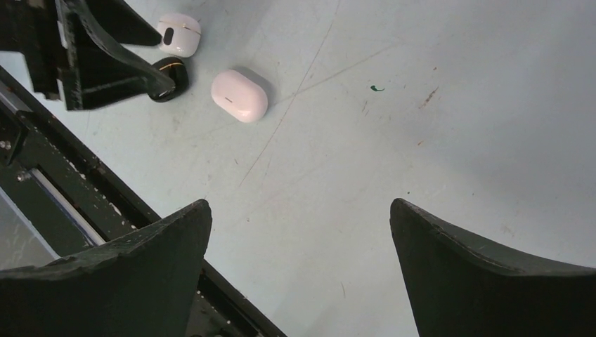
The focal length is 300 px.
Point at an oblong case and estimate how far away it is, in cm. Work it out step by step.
Location: (240, 95)
Endpoints: (227, 112), (251, 80)
Size in the image = √((251 - 227)² + (112 - 80)²) = 40 px
Real size ≈ 4.1 cm
Distance from the camera = focal length × real size / size in the image = 300 × 4.1 / 40 = 30.8 cm
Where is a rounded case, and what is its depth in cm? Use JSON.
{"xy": [178, 34], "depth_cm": 32.5}
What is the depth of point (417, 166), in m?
0.264
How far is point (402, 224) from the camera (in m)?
0.129
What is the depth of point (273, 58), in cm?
31.1
